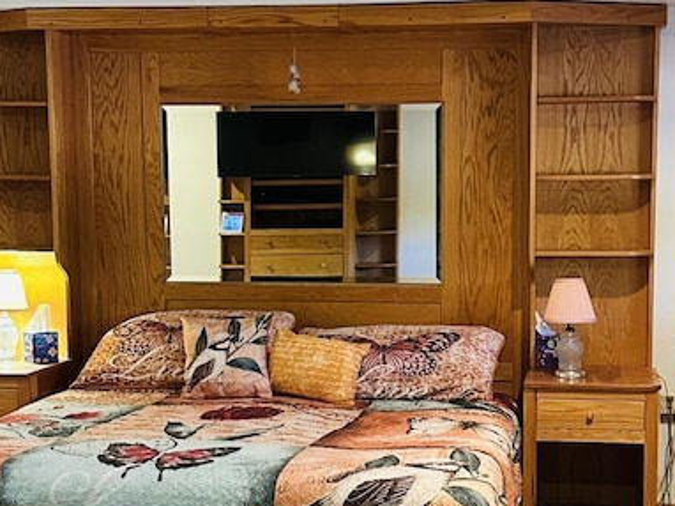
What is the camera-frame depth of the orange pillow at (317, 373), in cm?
523.4
